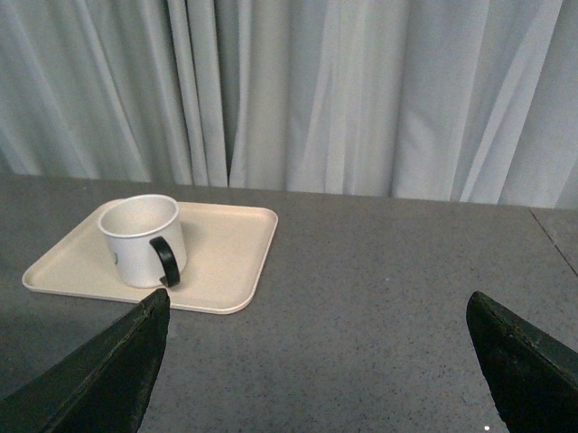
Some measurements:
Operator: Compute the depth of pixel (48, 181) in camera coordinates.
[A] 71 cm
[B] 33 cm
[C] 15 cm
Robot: A
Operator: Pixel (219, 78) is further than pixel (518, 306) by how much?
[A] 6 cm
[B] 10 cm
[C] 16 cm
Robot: C
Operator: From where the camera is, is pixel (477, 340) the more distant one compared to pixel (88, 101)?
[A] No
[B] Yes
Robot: A
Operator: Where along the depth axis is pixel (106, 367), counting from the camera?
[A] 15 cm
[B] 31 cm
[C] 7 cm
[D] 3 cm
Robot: C
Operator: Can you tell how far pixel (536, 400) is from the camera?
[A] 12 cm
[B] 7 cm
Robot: B
